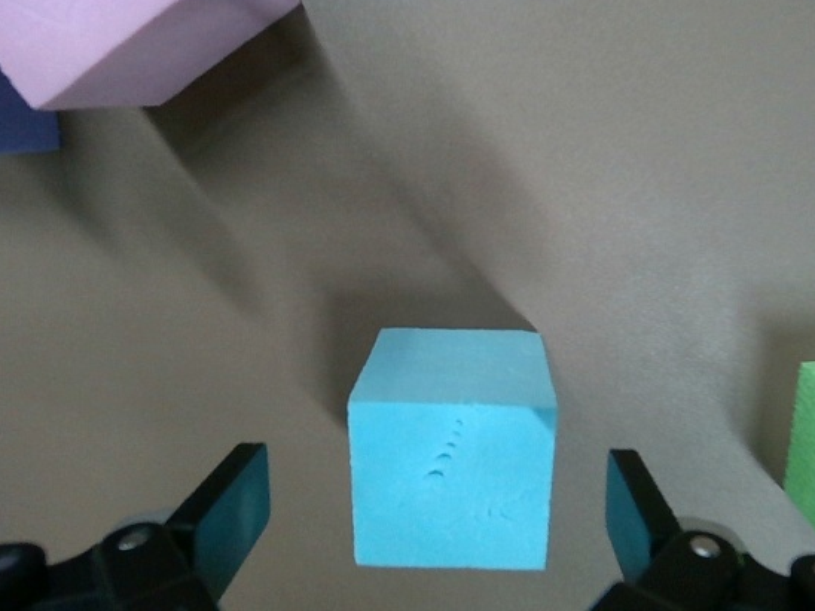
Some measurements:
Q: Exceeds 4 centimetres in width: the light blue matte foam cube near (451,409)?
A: Yes.
